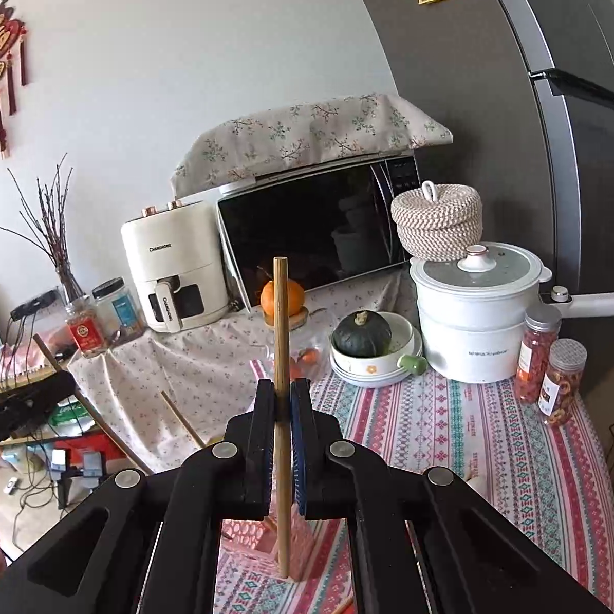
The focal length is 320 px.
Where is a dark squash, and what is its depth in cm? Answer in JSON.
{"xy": [361, 342], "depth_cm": 50.8}
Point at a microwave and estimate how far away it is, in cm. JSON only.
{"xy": [317, 224], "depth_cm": 63.7}
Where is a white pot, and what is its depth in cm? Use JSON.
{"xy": [474, 316], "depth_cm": 38.3}
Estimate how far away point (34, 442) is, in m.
0.781
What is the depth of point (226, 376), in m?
0.783
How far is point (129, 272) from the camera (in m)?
0.916
